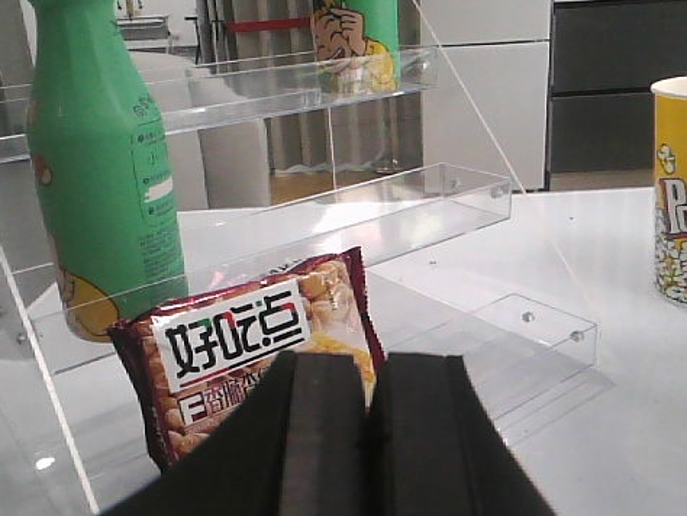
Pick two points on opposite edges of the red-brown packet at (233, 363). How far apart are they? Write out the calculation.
Real span ≈ 13.1 cm
Opposite edges: (138, 394), (368, 320)
Apparent span = √((368 − 138)² + (394 − 320)²) = 242 px
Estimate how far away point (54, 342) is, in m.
0.353
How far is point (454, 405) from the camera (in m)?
0.099
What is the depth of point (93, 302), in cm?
35.9
